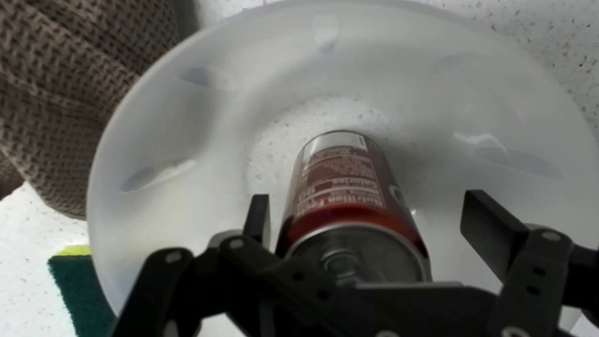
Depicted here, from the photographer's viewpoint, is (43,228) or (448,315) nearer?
(448,315)

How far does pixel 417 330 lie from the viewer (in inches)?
3.19

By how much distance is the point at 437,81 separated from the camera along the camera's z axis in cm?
18.8

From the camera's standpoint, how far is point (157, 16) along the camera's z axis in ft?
0.548

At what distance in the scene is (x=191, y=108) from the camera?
168mm

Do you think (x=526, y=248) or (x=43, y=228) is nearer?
(x=526, y=248)

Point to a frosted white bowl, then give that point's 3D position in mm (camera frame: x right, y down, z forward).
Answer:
(177,136), at (-58, -16, 173)

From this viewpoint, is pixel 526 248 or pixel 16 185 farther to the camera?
pixel 16 185

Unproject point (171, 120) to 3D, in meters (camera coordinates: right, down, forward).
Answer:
(-0.057, -0.021, 0.160)

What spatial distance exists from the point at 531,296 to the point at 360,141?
0.112 meters

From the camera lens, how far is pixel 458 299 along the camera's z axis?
3.57 inches

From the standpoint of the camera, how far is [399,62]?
184 millimetres

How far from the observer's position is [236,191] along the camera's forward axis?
21.8cm

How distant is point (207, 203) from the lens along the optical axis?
212 mm

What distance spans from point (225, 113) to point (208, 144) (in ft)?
0.066

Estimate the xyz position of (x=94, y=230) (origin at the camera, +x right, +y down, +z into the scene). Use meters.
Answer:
(-0.081, 0.025, 0.142)

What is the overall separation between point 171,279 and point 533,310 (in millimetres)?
87

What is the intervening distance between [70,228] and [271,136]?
0.157m

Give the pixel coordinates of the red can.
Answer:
(344, 190)
